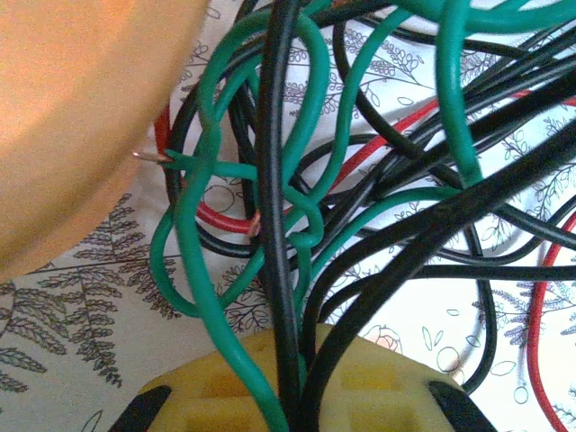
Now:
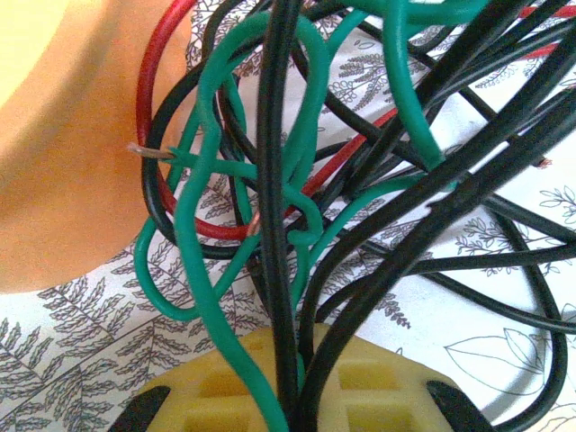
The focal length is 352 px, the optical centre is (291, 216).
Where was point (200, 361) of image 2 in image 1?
on the gripper
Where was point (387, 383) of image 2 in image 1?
on the gripper
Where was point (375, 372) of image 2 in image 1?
on the gripper
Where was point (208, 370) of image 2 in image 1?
on the gripper
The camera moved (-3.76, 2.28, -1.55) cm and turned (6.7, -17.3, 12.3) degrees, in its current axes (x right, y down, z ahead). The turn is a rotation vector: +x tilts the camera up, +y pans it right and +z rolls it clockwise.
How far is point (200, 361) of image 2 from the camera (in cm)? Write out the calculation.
Match in image 1: it moves with the camera, so can't triangulate
Depth ≈ 7.3 cm
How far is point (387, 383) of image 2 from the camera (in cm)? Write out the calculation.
Match in image 1: it moves with the camera, so can't triangulate
Depth ≈ 6.8 cm
